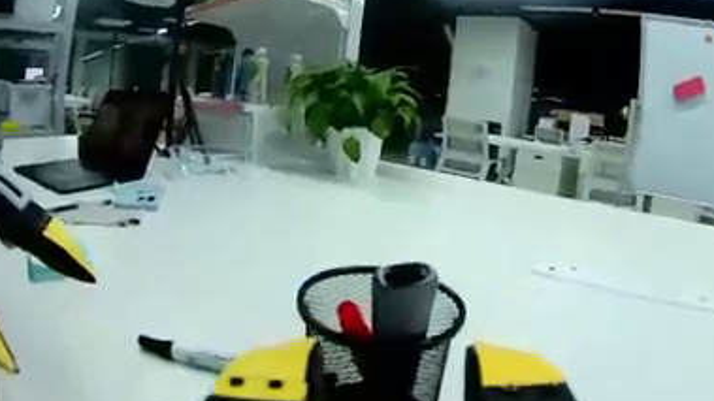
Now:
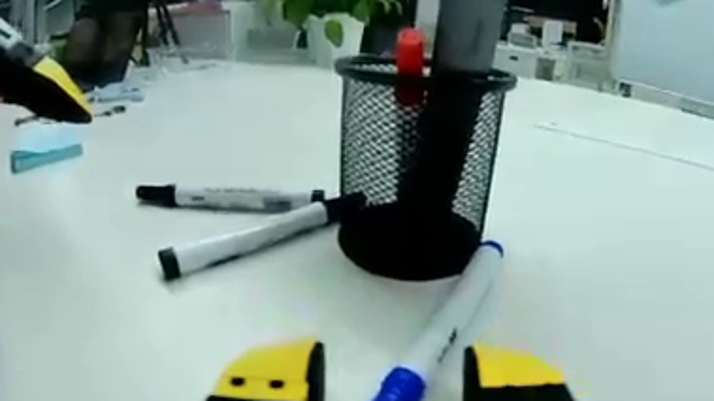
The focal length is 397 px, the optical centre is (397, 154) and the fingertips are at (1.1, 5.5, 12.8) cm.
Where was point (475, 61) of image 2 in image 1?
[411, 326]
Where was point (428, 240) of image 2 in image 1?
out of view
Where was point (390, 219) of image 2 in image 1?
out of view
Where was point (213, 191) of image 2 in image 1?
[205, 355]
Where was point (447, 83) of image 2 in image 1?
[389, 343]
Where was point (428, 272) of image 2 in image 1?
out of view
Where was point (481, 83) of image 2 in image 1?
[419, 344]
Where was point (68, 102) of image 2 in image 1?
[74, 265]
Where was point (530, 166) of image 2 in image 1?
[527, 320]
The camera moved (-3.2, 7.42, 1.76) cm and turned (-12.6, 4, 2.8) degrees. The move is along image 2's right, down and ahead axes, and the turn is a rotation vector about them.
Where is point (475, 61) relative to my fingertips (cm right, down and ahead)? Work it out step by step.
Match in image 1: (411, 326)
Lens distortion: too large to triangulate
Depth ≈ 14.8 cm
Right of the camera ≈ 3.0 cm
Down from the camera ≈ -3.6 cm
From the fingertips = (right, down, depth) − fingertips = (3.0, -3.6, 14.8) − (1.1, 5.5, 12.8) = (1.9, -9.1, 2.0) cm
Between the fingers? no
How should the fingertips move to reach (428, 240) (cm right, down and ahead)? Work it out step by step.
Match in image 1: out of view, so can't triangulate
Depth ≈ 17.8 cm
Right of the camera = (x − centre x) × depth / focal length = (428 − 397) × 17.8 / 397 = 1.4 cm
Down from the camera = (y − centre y) × depth / focal length = (240 − 154) × 17.8 / 397 = 3.9 cm
From the fingertips = (right, down, depth) − fingertips = (1.4, 3.9, 17.8) − (1.1, 5.5, 12.8) = (0.3, -1.6, 5.0) cm
Between the fingers? no
